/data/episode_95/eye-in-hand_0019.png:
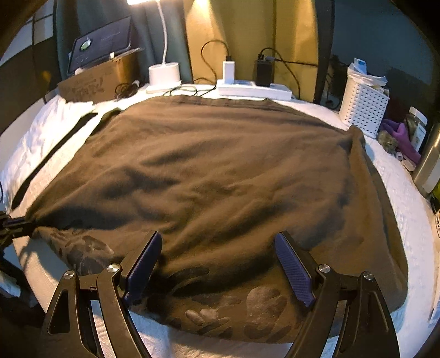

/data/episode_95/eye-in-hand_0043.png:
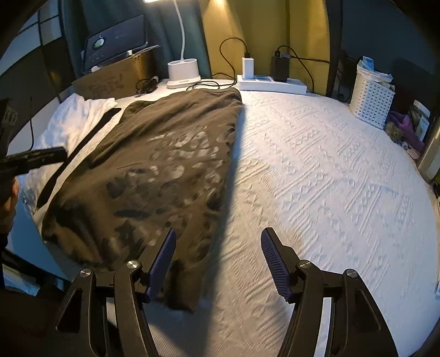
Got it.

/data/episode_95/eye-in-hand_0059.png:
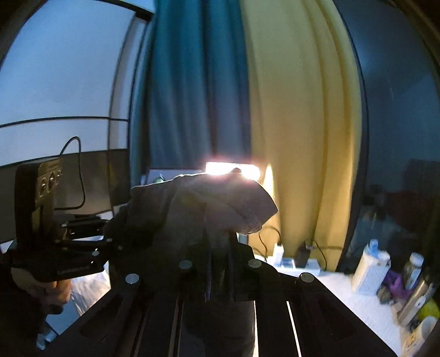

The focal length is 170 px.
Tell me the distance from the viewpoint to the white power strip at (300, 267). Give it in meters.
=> 0.468 meters
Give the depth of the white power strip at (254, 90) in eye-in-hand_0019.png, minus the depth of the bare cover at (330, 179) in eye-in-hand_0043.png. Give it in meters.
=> 0.163 meters
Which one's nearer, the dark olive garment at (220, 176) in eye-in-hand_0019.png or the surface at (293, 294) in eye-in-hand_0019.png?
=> The surface at (293, 294) in eye-in-hand_0019.png
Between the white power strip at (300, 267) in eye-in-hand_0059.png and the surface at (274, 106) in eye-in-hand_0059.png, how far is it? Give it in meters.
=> 0.503 meters
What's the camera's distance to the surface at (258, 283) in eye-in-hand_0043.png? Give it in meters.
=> 0.127 meters
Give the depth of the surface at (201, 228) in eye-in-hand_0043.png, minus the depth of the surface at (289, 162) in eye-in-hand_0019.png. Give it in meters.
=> -0.028 meters
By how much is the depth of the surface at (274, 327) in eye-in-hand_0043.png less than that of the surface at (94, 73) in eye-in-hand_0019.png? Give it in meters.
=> 0.212 meters
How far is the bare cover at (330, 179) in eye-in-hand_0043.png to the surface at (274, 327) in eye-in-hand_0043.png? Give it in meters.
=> 0.186 meters
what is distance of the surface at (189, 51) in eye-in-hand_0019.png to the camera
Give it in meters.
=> 0.364 meters
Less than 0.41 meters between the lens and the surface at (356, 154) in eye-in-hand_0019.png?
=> Yep
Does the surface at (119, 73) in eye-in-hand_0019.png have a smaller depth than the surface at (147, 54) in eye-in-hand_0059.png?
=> Yep
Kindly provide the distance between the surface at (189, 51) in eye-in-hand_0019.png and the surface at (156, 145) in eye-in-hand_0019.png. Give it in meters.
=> 0.373 meters
